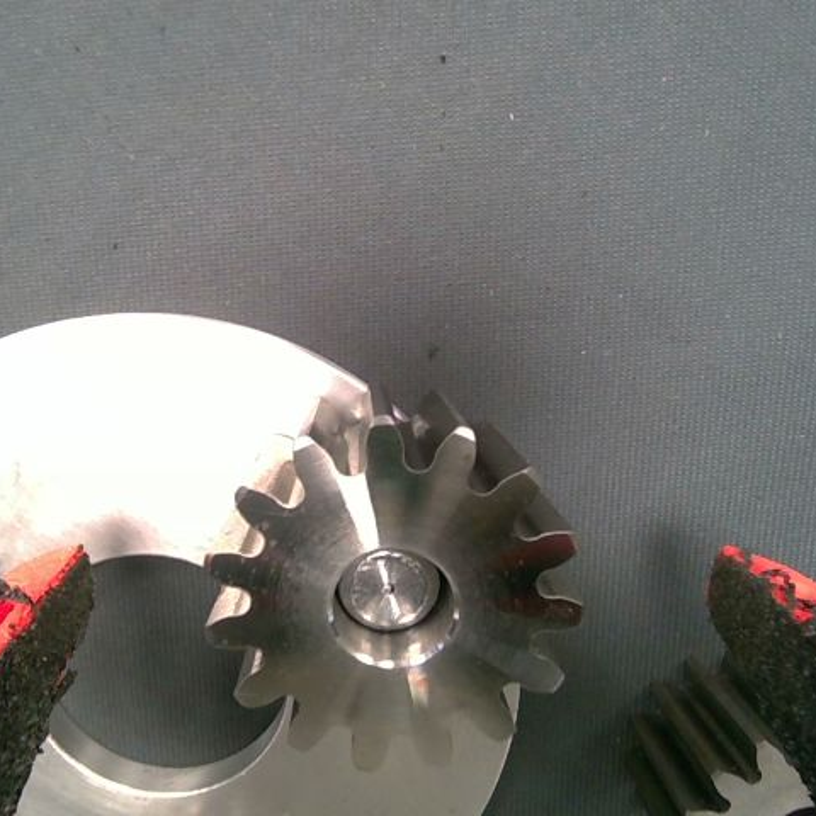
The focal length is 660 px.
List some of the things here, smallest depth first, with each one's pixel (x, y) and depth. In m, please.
- metal gear: [408, 577]; 0.086 m
- metal gear: [706, 750]; 0.110 m

